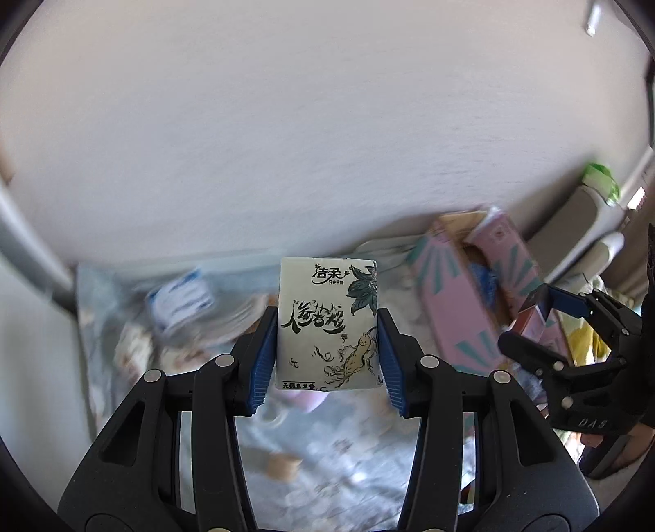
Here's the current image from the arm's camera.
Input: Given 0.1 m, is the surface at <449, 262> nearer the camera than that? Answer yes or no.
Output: no
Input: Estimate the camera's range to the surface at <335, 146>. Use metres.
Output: The surface at <335, 146> appears at a camera distance of 0.210 m.
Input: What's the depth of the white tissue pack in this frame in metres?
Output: The picture puts the white tissue pack at a depth of 0.108 m.
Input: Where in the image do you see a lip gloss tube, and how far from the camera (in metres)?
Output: No lip gloss tube in view, so I can't say.
